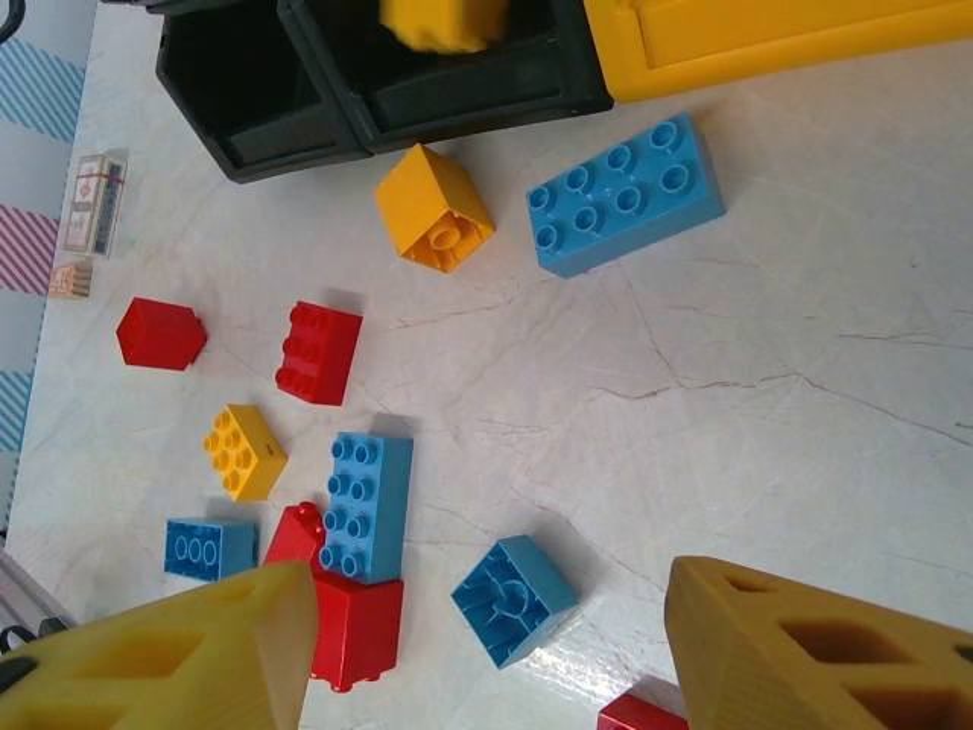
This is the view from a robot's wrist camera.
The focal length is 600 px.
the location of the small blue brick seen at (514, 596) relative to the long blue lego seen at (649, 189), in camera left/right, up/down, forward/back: 4 cm to the left, 14 cm down and 2 cm forward
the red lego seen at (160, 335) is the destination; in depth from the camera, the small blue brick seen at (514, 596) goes farther
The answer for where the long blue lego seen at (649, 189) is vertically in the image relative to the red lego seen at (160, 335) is up.
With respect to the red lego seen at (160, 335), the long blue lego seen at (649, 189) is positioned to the right in the frame.
